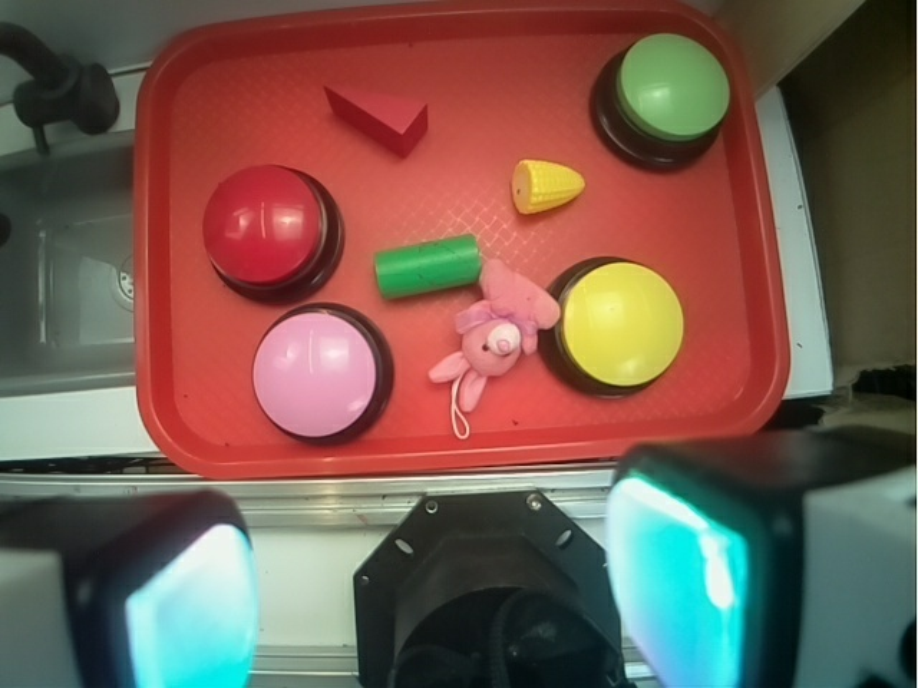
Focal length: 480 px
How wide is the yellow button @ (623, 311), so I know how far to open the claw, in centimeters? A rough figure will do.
7 centimeters
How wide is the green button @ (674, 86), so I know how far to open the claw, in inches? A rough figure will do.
3 inches
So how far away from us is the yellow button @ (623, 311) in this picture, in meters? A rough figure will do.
0.28 meters
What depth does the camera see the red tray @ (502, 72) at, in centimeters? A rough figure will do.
32 centimeters
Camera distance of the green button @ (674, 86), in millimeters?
279 millimeters
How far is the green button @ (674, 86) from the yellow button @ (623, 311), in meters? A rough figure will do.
0.15 meters
